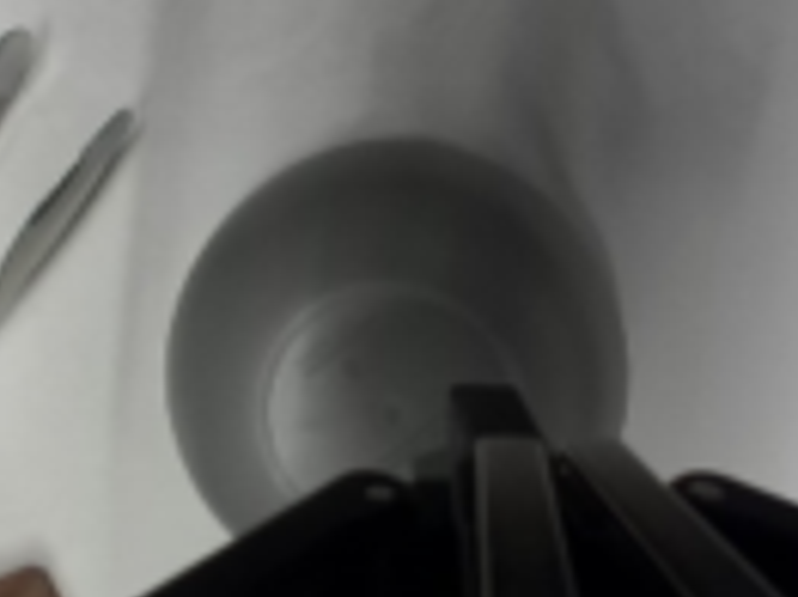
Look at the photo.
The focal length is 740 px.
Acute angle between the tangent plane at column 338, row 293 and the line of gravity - 77°
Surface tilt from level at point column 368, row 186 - 34°
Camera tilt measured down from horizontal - 84°
